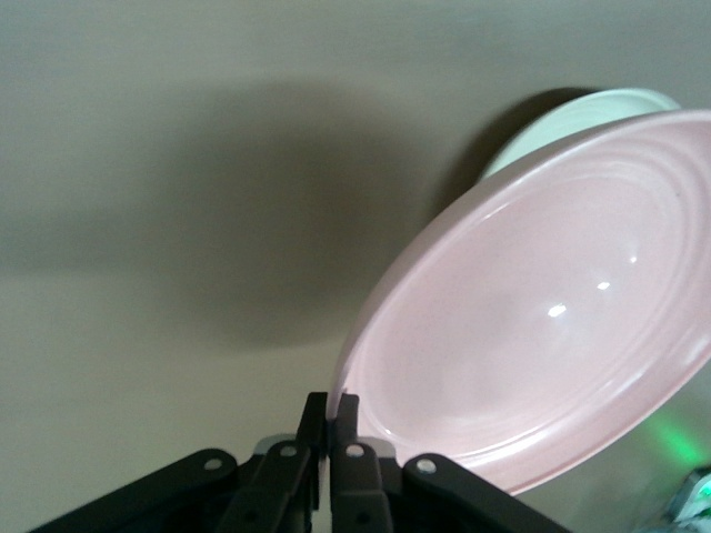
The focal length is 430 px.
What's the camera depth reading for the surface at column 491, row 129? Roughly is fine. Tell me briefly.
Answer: About 0.30 meters from the camera.
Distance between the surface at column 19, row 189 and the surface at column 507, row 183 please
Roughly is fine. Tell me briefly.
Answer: ~0.27 meters
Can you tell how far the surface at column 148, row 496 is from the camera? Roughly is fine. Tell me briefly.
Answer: Around 0.10 meters.
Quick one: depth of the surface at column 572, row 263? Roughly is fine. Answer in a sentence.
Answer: It's about 0.18 meters away.
